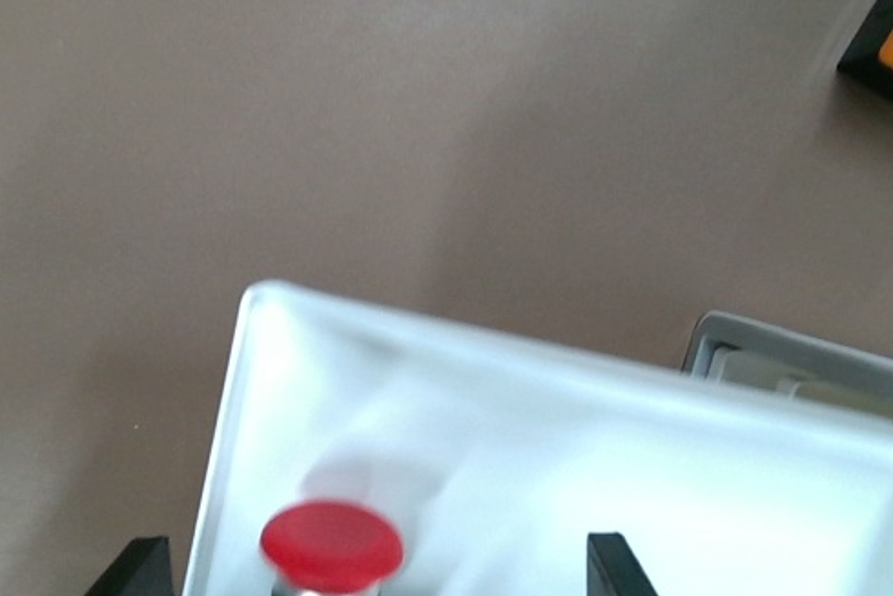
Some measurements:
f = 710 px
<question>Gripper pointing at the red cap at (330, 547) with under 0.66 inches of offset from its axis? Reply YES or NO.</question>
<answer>NO</answer>
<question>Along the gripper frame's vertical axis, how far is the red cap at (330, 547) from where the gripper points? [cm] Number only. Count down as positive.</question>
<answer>3.5</answer>
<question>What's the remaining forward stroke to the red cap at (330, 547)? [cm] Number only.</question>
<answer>7.0</answer>
